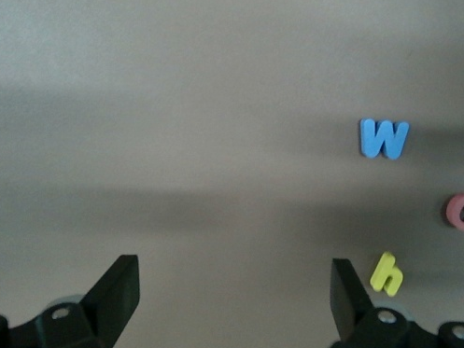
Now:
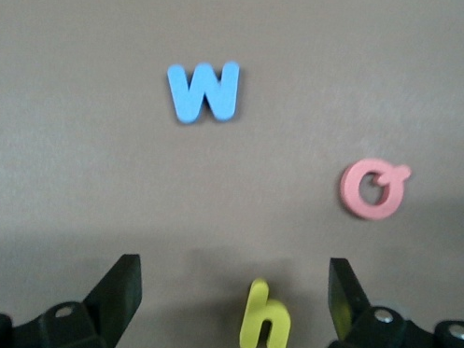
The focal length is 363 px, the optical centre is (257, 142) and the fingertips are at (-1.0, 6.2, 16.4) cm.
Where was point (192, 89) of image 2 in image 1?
[377, 137]
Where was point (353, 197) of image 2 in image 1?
[455, 215]
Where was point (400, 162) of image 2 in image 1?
out of view
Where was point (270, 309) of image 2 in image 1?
[393, 270]
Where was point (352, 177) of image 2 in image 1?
[459, 205]
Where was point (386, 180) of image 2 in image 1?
out of view
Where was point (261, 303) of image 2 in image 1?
[388, 266]
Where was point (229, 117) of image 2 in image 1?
[395, 158]
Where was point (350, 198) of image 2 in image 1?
[453, 216]
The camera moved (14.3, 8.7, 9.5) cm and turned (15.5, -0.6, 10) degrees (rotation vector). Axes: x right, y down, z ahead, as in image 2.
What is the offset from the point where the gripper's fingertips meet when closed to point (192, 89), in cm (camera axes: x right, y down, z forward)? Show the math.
Match in image 1: (377, 137)
Lens distortion: small
Without the rotation = (377, 137) rotated by (-15.5, 0.6, -10) degrees = (390, 215)
Disparity in x = 390 − 192 = 198 px
Pixels from centre = 390 − 257 = 133 px
Depth = (focal length × move right − pixels from centre × move ahead) / disparity = (363 × 14.3 − 133 × 9.5) / 198 = (5190.9 − 1263.5) / 198 = 3927.4 / 198 = 19.8 cm
Right of the camera = (x − centre x) × depth / focal length = (192 − 257) × 19.8 / 363 = -3.5 cm
Down from the camera = (y − centre y) × depth / focal length = (89 − 142) × 19.8 / 363 = -2.9 cm
From the fingertips = (right, down, depth) − fingertips = (-3.5, -2.9, 19.8) − (-1.0, 6.2, 16.4) = (-2.5, -9.1, 3.4) cm
Is that point where the fingertips would close? no
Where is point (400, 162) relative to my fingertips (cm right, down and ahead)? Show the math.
Match in image 1: out of view, so can't triangulate
Estimated depth ≈ 20.5 cm
Right of the camera = (x − centre x) × depth / focal length = (400 − 257) × 20.5 / 363 = 8.1 cm
Down from the camera = (y − centre y) × depth / focal length = (162 − 142) × 20.5 / 363 = 1.1 cm
From the fingertips = (right, down, depth) − fingertips = (8.1, 1.1, 20.5) − (-1.0, 6.2, 16.4) = (9.1, -5.1, 4.1) cm
Is that point where the fingertips would close? no
